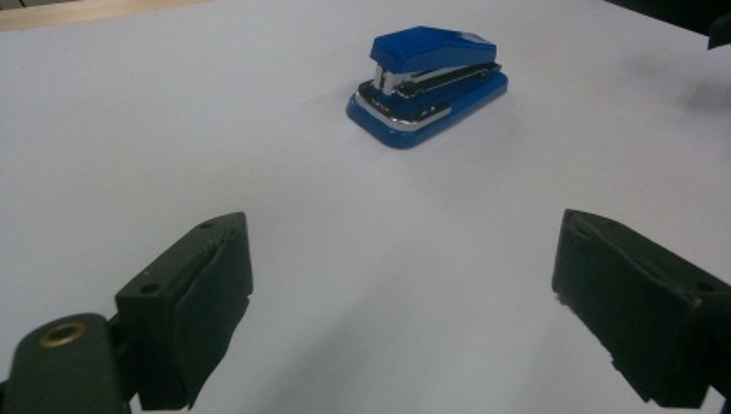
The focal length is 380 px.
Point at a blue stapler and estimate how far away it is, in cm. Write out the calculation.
Position in the image: (437, 78)
Edges: (350, 118), (484, 40)
Apparent span = √((484 − 350)² + (118 − 40)²) = 155 px
Real span ≈ 10.7 cm
Depth = focal length × real span / apparent span = 380 × 10.7 / 155 = 26.2 cm
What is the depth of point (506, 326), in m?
0.164
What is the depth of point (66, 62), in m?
0.259
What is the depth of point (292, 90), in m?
0.269
